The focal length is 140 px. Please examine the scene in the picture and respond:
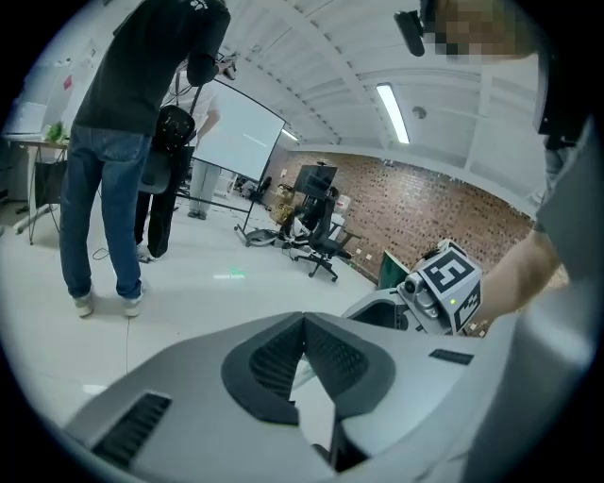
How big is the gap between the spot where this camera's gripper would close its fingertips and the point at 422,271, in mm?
206

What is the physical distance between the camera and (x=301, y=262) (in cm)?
281.2

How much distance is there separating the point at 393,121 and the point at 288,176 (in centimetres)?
516.5

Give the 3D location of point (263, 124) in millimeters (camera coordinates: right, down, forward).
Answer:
(-657, -1820, 1904)

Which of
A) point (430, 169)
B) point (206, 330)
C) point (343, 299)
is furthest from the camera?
point (430, 169)

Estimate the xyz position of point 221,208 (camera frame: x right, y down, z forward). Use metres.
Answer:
(-2.310, -0.824, 3.598)

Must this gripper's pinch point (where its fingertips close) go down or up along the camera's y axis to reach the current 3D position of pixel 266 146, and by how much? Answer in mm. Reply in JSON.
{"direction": "up", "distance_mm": 1574}

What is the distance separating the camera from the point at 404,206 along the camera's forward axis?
128.86 inches

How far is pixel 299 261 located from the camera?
2.786m

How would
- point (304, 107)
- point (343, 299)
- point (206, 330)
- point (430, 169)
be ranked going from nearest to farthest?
point (206, 330) < point (343, 299) < point (430, 169) < point (304, 107)

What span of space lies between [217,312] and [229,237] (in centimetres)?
159.4

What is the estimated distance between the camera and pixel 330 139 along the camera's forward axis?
15.148 feet

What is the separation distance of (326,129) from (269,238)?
14.293 feet

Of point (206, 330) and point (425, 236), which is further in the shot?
point (425, 236)

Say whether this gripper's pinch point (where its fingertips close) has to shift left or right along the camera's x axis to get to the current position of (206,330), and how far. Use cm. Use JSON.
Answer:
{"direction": "left", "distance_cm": 73.5}

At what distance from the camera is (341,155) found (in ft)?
15.366

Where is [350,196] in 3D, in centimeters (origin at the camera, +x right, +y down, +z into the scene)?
(147.4, -131.4, 436.1)

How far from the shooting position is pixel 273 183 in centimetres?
734.7

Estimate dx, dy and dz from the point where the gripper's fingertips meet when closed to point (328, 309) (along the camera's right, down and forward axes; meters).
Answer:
(0.321, 0.926, 1.684)

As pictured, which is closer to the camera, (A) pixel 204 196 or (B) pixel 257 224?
(A) pixel 204 196

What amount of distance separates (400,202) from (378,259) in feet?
5.480

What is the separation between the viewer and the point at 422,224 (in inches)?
116.26

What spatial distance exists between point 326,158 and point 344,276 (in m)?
4.489

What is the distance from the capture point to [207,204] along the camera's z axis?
8.019ft

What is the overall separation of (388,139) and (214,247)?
5.137 meters

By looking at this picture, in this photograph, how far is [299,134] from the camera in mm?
5710

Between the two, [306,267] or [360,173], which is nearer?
[306,267]
